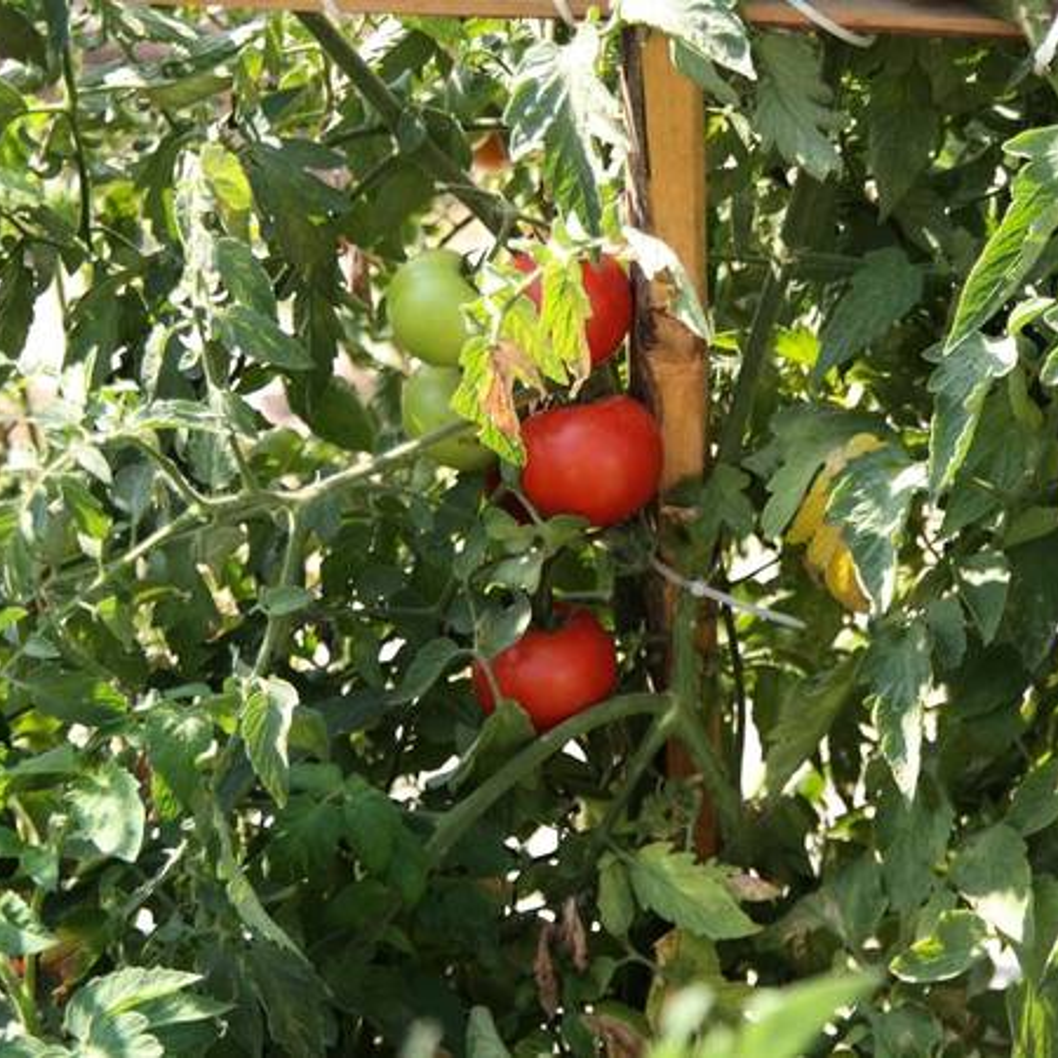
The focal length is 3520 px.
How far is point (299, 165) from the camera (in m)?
1.907
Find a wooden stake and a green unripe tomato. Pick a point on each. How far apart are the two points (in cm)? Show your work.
Wooden stake: pixel (666, 337), depth ≈ 189.6 cm
Green unripe tomato: pixel (431, 306), depth ≈ 183.2 cm
Offset in the image plane ≈ 11.9 cm
Depth offset = 189.6 − 183.2 = 6.4 cm
Total distance = √(offset in the image plane² + depth offset²) = √(11.9² + 6.4²) = 13.5 cm
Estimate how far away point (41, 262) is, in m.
2.014
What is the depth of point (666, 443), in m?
1.923
